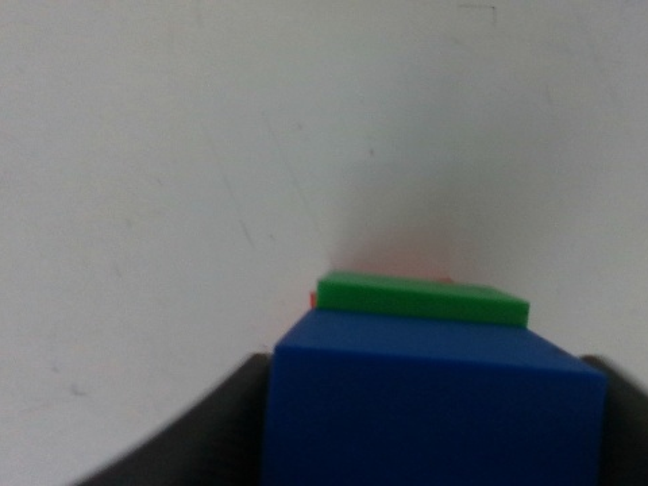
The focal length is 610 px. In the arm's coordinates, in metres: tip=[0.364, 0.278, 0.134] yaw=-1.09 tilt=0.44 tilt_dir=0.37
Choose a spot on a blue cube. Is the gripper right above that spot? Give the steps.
Blue cube: pixel (417, 400)
Going straight down, the gripper lands at: (413, 408)
Offset right in the picture ≈ 0.001 m
Offset up in the picture ≈ 0.002 m
Picture right, in the arm's axes = (cos(yaw), sin(yaw)) = (cos(-1.09), sin(-1.09)) = (0.462, -0.887)
Picture up, in the arm's axes = (-sin(yaw), cos(yaw)) = (0.887, 0.462)
Move = offset right × picture right + offset up × picture up = 0.001 × (0.462, -0.887) + 0.002 × (0.887, 0.462) = (0.002, 0.000) m
Target = tip + move = (0.364, 0.278) + (0.002, 0.000) = (0.366, 0.278) m
Distance to move = √(0.002² + 0.000²) = 0.002 m
Lined up (within 0.02 m)? 0.002 < 0.02, so yes
